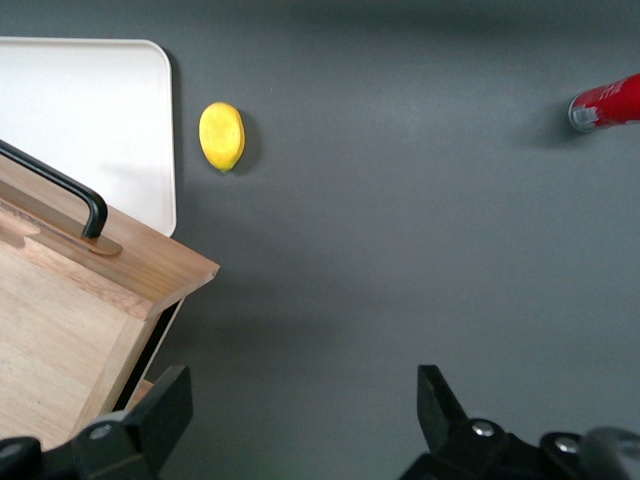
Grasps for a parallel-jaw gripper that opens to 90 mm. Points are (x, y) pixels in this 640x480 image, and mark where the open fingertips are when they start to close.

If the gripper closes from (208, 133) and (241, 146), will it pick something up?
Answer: No

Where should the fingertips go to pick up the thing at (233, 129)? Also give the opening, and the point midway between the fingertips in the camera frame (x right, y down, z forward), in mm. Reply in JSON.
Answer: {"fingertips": [[194, 141], [258, 133]], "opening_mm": 88, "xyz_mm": [-131, -137, 513]}

